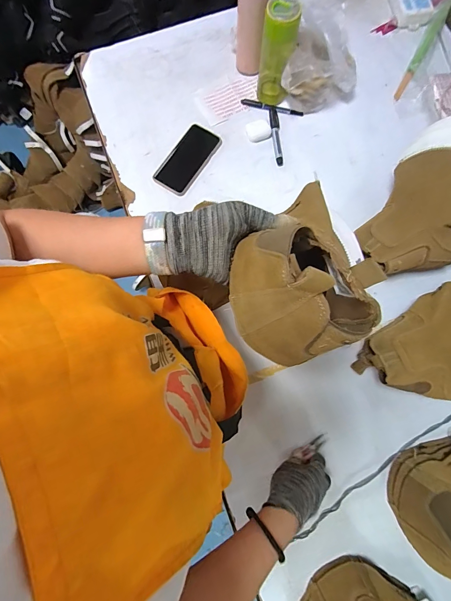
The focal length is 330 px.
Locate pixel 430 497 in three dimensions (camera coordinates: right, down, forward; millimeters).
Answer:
(301, 289, 480)

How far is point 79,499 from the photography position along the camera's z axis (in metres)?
0.180

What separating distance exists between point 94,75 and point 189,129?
11.53 inches

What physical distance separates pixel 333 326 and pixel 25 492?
218 mm

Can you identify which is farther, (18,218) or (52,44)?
(52,44)

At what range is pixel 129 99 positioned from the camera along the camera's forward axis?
77.0 cm

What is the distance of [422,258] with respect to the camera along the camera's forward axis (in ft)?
1.927

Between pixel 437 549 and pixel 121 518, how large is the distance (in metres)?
0.479

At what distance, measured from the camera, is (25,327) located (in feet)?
0.672

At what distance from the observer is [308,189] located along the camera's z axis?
370 millimetres

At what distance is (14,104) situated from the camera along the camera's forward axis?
5.375 ft

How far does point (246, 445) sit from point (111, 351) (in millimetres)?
445

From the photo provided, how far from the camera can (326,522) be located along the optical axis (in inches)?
22.21

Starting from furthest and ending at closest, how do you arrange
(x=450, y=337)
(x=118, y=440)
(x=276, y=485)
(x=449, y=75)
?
(x=449, y=75)
(x=450, y=337)
(x=276, y=485)
(x=118, y=440)

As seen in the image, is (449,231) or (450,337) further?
(449,231)

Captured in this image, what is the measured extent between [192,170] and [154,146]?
10.8 cm

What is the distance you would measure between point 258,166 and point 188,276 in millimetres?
353

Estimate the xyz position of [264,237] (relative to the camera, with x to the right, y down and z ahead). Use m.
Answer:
(0.036, -0.059, 0.307)

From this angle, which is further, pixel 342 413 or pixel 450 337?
pixel 342 413

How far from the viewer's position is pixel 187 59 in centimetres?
79.4

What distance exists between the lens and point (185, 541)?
0.242 meters

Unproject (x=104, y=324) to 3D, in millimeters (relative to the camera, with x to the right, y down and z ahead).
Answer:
(-95, 19, 255)

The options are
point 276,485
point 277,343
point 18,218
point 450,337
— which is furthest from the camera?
point 450,337
